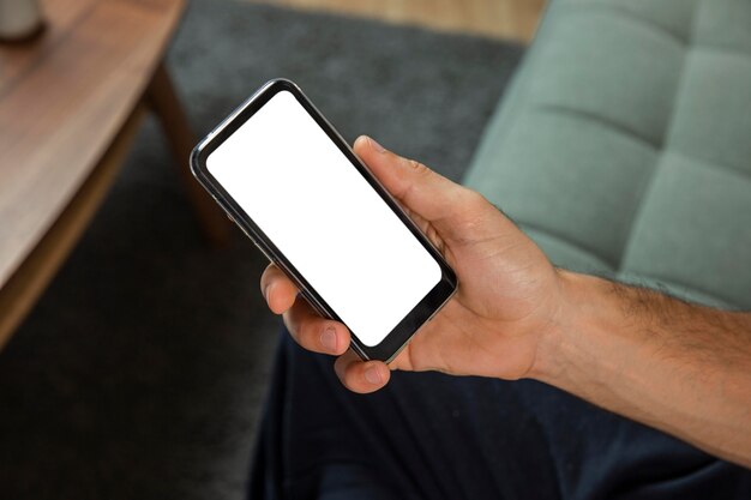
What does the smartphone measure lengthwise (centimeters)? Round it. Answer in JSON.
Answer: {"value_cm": 15}
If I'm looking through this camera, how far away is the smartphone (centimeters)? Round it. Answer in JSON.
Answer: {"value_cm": 61}
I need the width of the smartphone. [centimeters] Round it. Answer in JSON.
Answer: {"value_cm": 7}
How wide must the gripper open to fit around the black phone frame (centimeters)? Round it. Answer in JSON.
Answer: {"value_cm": 7}
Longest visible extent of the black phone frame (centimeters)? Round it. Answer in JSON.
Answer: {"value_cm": 15}
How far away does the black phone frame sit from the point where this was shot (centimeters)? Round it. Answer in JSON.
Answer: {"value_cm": 60}
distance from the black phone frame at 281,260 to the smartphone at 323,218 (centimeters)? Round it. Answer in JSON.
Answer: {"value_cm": 3}
